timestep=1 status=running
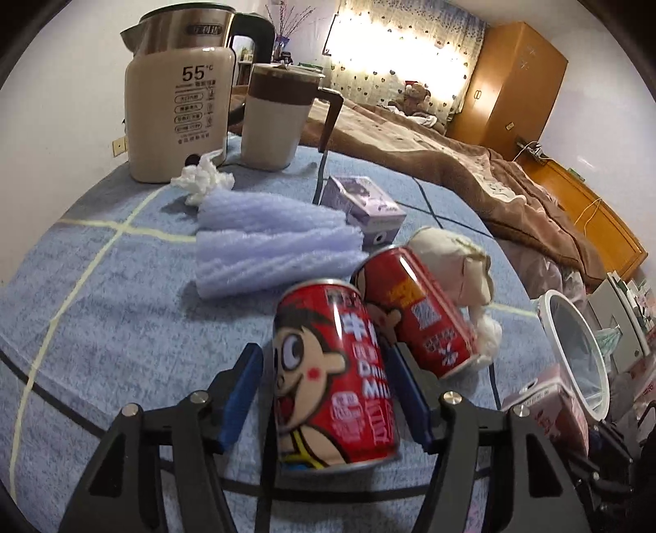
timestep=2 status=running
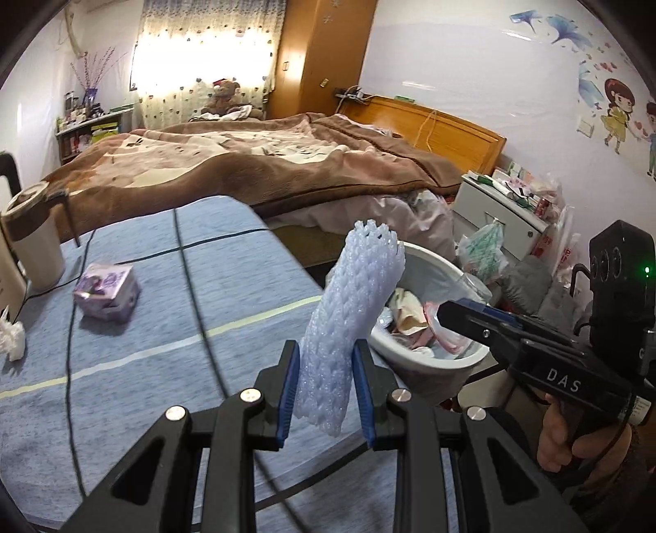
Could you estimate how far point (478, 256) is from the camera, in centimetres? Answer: around 81.8 cm
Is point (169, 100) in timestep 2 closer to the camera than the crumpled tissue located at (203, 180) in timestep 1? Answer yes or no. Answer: no
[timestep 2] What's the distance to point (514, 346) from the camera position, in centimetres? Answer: around 9.9 cm
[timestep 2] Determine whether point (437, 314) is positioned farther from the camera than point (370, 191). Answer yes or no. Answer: no
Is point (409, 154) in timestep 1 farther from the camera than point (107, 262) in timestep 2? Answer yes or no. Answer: yes
